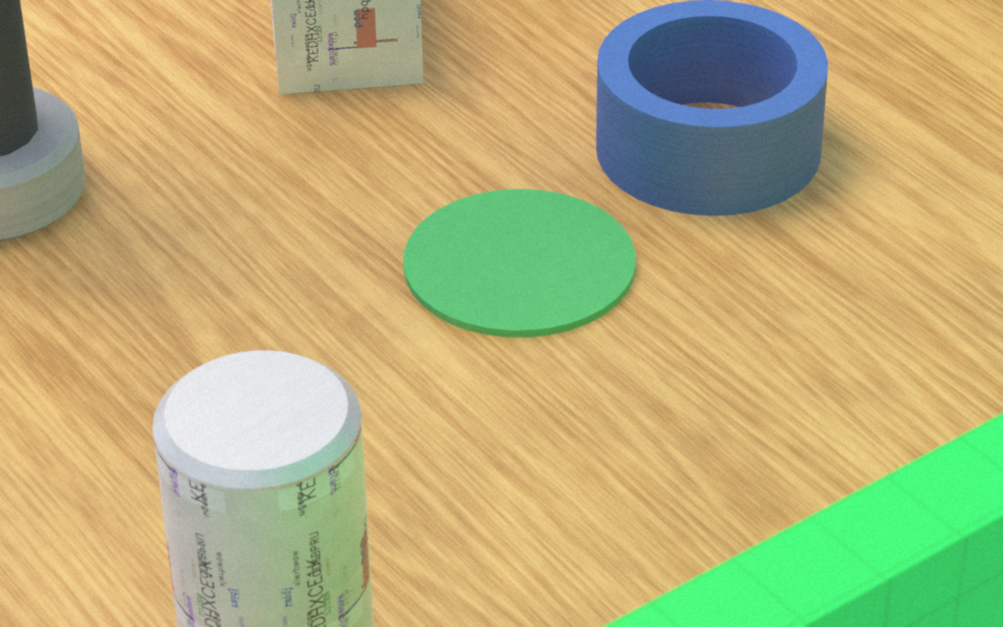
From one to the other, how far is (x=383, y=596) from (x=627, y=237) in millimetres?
238

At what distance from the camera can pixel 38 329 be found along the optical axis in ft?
3.67

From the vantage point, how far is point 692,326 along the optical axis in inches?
43.92

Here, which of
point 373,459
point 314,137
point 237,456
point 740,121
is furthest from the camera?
point 314,137

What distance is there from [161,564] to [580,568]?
0.522ft

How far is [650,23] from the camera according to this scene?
1.21 metres

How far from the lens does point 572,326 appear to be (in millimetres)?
1113

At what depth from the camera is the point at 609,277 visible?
1.14 meters

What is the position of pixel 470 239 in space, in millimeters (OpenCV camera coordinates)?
(-14, -32, 1158)

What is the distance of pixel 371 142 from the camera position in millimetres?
1224

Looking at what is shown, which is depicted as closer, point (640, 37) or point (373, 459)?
point (373, 459)

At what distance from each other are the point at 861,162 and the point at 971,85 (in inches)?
3.36

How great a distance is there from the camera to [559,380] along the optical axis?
42.86 inches

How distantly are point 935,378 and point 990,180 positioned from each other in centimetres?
14.5

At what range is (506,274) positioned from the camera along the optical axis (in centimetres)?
113.8

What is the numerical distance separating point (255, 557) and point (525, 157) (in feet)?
1.38

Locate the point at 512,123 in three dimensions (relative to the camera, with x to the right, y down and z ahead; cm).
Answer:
(0.5, -8.9, 123.4)

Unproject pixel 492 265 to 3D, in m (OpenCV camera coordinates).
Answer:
(-0.004, -0.021, 1.143)

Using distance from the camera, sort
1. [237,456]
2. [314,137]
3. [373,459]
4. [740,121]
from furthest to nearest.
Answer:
[314,137]
[740,121]
[373,459]
[237,456]

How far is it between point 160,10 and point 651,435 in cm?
39.6

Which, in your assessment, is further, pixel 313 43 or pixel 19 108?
pixel 313 43

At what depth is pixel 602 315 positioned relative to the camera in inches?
44.15

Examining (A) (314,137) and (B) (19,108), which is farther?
(A) (314,137)
